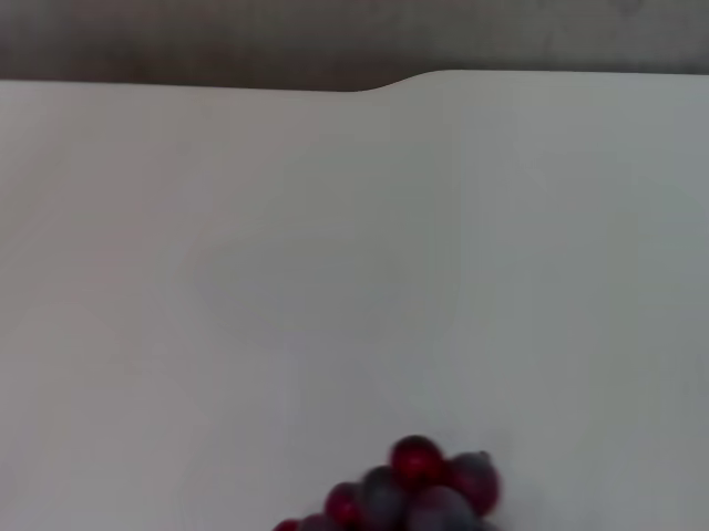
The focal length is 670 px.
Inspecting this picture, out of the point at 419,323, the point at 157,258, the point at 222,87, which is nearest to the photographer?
the point at 419,323

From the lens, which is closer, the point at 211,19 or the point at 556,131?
the point at 556,131

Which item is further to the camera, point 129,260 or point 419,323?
point 129,260

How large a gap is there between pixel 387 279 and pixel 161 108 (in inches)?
7.74

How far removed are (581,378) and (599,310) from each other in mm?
35

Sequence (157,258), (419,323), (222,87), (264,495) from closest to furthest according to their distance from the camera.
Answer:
(264,495) → (419,323) → (157,258) → (222,87)

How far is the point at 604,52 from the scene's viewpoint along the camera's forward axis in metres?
0.383

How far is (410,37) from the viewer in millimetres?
401

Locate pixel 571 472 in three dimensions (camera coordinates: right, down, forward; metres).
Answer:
(0.076, 0.075, 0.246)

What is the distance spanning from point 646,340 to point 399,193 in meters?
0.136

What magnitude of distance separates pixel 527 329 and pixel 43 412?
0.681ft

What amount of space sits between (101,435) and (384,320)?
0.126 meters

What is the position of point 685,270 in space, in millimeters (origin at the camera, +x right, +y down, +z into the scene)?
(141, 2, 296)

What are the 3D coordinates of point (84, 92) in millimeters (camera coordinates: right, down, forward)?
(-176, -111, 431)

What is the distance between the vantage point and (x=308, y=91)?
407 mm

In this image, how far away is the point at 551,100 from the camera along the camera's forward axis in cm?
37.4

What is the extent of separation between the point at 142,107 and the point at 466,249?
227 mm

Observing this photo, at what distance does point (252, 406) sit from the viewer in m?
0.276

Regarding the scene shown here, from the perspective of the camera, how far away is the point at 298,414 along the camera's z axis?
0.892 ft

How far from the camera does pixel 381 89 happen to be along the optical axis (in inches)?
15.69

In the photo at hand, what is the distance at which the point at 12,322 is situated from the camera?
1.046 ft

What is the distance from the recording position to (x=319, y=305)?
0.305m

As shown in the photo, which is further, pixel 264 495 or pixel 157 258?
pixel 157 258
